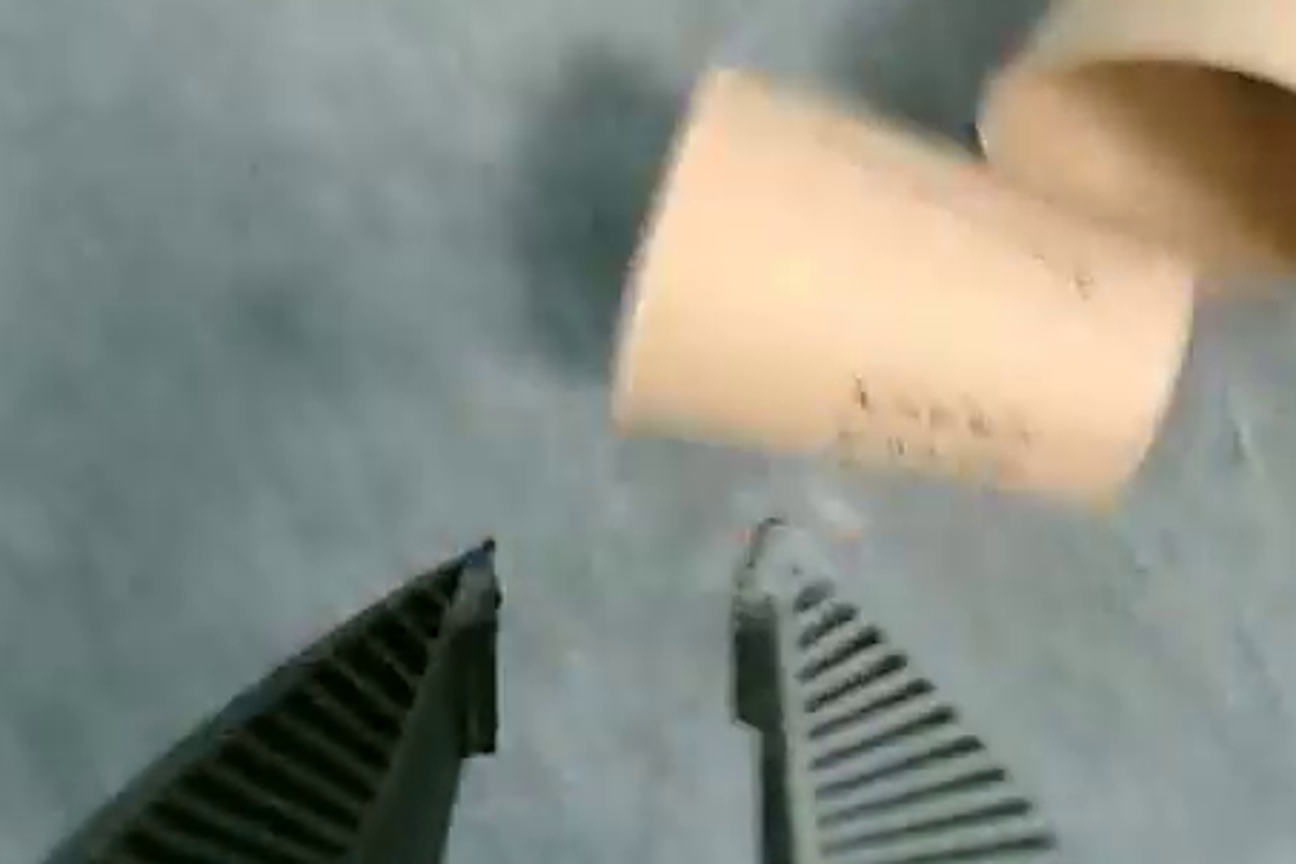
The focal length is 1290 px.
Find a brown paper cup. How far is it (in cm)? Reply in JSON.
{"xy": [848, 293], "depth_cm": 20.9}
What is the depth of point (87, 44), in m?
0.324
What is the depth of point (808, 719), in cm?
10.0
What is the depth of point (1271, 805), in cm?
23.5
